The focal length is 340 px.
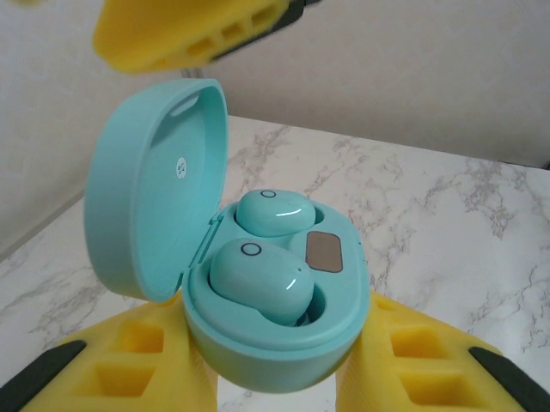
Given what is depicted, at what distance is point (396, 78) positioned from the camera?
2.008ft

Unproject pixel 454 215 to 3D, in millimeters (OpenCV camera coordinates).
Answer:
(255, 13, 470)

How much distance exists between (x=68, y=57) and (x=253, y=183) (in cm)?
34.1

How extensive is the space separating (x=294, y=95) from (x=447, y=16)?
0.308 m

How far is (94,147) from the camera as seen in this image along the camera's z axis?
0.592 m

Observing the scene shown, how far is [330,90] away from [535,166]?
0.402 meters

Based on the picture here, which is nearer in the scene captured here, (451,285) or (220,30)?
(220,30)

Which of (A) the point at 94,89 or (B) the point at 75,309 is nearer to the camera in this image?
(B) the point at 75,309

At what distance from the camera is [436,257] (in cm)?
41.9

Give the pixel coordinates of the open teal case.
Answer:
(146, 197)

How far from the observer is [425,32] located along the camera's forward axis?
0.548 m

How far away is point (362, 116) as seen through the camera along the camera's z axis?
686 mm

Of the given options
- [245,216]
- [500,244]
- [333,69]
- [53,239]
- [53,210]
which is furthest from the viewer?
[333,69]

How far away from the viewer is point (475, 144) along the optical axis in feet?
2.052

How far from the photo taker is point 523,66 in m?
0.521

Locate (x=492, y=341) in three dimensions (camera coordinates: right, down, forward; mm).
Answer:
(223, 137, 337)

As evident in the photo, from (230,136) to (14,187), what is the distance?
1.187 feet

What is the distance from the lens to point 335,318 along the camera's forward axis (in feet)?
0.211
